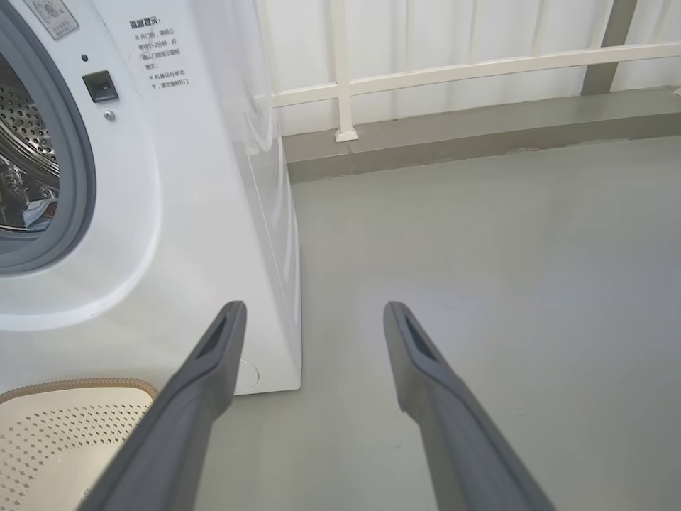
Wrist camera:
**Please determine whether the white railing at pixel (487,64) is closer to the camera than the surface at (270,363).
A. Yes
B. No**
B. No

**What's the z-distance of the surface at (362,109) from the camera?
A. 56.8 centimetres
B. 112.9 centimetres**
B. 112.9 centimetres

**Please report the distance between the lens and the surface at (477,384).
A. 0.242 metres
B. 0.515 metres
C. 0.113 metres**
B. 0.515 metres

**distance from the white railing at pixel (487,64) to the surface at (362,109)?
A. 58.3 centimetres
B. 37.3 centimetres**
B. 37.3 centimetres

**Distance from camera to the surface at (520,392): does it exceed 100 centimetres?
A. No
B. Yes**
A. No

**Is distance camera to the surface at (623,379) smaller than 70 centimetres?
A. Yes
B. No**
A. Yes

